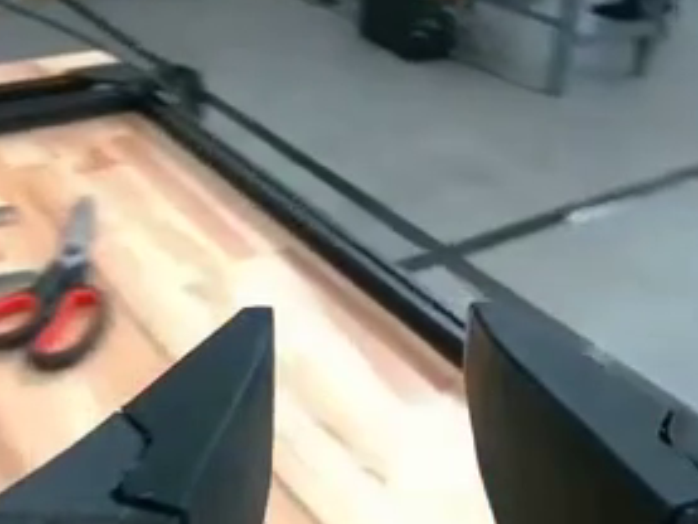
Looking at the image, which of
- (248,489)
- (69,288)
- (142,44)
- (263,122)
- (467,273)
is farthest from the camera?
(142,44)

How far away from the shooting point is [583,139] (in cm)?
305.2

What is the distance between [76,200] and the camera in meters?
0.60

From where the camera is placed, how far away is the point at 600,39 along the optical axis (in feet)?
11.98

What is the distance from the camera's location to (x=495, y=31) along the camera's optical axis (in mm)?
3635

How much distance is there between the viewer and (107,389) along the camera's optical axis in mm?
433

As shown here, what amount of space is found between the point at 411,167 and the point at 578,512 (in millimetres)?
2697

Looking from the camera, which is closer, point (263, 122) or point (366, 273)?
point (366, 273)

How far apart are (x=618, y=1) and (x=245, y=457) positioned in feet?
12.88

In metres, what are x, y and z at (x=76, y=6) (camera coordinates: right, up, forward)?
(-1.363, 1.279, 3.979)

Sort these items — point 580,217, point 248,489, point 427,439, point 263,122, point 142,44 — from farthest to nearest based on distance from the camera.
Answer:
point 142,44
point 263,122
point 580,217
point 427,439
point 248,489

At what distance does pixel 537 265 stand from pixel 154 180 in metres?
1.76

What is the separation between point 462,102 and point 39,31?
1.88 meters

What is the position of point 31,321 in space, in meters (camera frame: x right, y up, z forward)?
(-0.180, -0.033, 0.459)

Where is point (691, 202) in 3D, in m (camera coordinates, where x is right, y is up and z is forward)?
(1.098, 0.194, 2.690)

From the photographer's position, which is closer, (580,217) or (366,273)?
(366,273)

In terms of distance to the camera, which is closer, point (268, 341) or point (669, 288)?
point (268, 341)

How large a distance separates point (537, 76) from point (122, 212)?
3.25m

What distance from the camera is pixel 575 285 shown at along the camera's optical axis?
2.20m

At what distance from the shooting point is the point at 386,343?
48.6 centimetres

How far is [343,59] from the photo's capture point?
362.4cm

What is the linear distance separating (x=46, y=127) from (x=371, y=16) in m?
3.22

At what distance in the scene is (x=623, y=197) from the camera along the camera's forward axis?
2.67 metres
